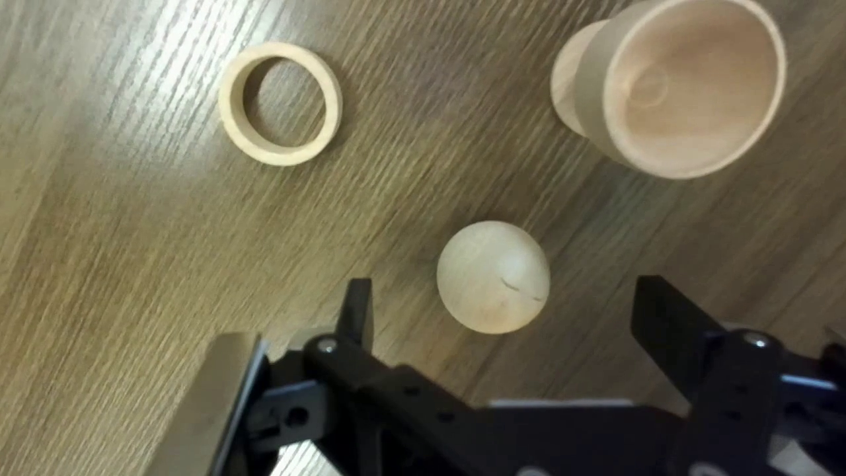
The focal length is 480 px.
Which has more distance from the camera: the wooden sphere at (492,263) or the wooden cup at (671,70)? wooden sphere
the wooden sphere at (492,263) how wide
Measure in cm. 4.1
